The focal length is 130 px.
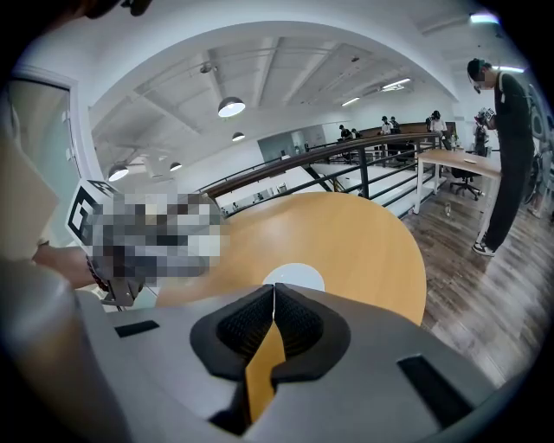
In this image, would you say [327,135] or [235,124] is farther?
[327,135]

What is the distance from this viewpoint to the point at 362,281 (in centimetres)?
25.3

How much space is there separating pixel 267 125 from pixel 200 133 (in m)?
3.112

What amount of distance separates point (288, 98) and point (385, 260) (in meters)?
6.960

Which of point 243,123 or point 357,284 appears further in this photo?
point 243,123

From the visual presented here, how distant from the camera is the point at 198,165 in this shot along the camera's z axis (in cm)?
551.3

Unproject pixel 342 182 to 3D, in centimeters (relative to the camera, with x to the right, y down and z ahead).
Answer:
(280.9, -155.0, 512.1)

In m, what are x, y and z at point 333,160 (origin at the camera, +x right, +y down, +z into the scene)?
(2.649, -2.685, 5.477)

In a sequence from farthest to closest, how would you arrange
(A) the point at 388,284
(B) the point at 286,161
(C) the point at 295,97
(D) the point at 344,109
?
(D) the point at 344,109, (C) the point at 295,97, (B) the point at 286,161, (A) the point at 388,284

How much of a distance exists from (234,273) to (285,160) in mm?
835

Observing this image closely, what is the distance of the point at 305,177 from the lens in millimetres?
4344

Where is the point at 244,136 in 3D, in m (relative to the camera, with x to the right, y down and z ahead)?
(-1.349, -3.480, 4.917)

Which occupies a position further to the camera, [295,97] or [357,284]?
[295,97]

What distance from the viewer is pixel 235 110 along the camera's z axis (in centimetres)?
206.4

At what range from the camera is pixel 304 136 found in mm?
5871

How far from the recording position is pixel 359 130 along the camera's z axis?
554.6 cm

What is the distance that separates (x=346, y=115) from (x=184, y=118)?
25.722ft

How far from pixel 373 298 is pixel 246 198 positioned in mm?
6176

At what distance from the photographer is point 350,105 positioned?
5.299 m

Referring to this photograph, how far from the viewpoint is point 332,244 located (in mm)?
388

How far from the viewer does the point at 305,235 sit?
47.1 centimetres

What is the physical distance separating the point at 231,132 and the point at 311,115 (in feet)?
13.165

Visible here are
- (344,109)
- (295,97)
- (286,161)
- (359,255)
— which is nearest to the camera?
(359,255)
